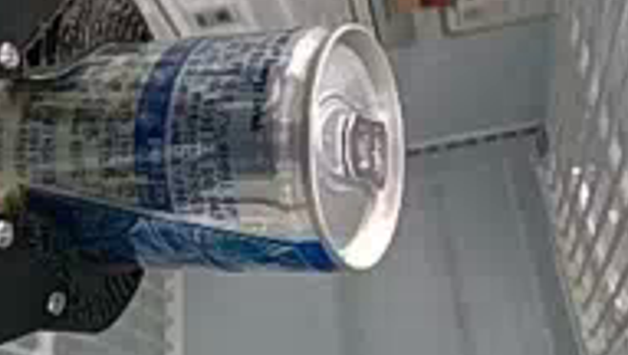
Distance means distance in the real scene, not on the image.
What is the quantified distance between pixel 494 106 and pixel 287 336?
217mm

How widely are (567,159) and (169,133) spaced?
0.331 meters

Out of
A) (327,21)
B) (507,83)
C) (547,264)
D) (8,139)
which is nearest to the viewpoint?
(8,139)

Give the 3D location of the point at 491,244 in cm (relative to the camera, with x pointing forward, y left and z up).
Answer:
(51.0, -12.8, -4.8)

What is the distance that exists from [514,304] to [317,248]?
37.5cm

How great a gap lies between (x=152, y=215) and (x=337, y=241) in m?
0.040

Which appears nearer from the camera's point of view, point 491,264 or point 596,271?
point 596,271

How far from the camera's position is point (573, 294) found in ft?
1.500

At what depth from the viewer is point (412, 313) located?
50.3 cm

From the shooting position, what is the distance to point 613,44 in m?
0.281

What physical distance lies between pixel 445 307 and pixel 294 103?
0.383 metres

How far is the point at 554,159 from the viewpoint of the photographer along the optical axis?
47.4 centimetres

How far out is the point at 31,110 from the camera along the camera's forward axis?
0.556ft

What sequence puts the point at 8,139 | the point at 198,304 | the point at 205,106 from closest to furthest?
the point at 205,106
the point at 8,139
the point at 198,304

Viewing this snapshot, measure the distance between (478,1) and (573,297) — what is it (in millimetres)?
211

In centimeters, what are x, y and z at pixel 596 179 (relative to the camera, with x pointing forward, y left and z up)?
(35.7, -14.5, -0.1)

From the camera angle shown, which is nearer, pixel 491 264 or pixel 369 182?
pixel 369 182

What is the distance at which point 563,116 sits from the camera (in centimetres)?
41.1

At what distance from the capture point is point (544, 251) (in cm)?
49.8

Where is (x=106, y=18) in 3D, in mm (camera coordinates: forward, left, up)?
(176, 50, 39)

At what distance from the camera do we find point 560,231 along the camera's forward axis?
47.5 cm

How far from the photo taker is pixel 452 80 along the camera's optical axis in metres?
0.439

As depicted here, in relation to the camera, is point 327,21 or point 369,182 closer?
point 369,182
